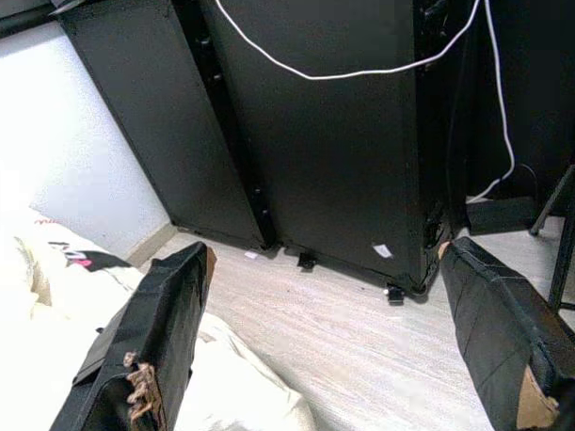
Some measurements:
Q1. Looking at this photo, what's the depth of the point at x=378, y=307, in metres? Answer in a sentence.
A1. The range from the camera to the point at x=378, y=307 is 0.989 metres.

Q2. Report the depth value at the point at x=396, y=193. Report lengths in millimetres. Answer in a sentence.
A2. Seen from the camera, the point at x=396, y=193 lies at a depth of 756 millimetres.

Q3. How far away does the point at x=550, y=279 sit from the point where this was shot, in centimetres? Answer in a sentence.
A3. The point at x=550, y=279 lies at roughly 92.0 centimetres from the camera.

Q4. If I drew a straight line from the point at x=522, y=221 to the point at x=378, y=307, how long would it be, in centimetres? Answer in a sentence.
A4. The point at x=522, y=221 and the point at x=378, y=307 sit about 46.2 centimetres from each other.

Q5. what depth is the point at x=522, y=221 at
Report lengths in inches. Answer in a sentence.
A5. The camera is separated from the point at x=522, y=221 by 40.8 inches.

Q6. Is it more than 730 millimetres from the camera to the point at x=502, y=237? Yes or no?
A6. Yes.

